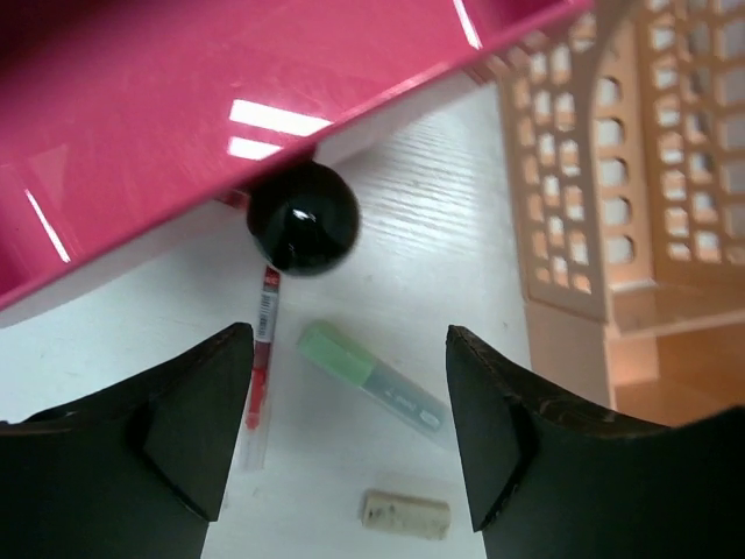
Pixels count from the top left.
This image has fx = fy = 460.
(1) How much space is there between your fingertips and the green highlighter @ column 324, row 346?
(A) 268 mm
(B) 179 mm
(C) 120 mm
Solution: (C) 120 mm
